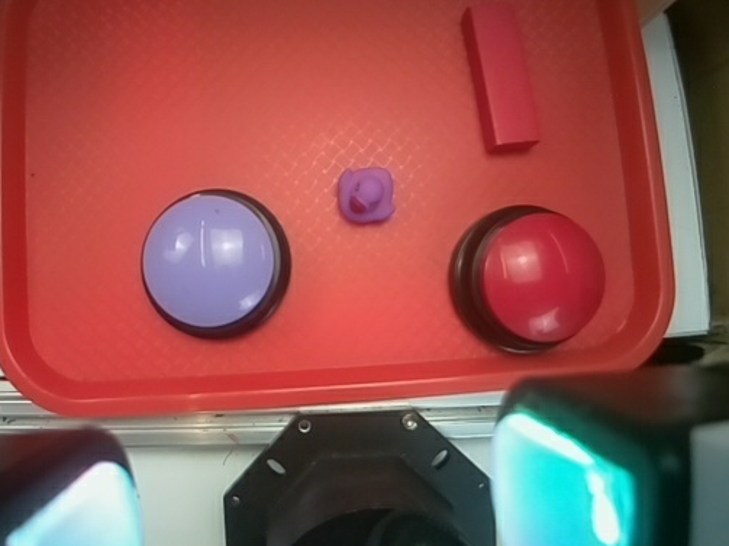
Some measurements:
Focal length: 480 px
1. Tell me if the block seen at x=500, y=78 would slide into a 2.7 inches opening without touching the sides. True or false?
true
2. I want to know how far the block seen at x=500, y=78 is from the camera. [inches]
11.2 inches
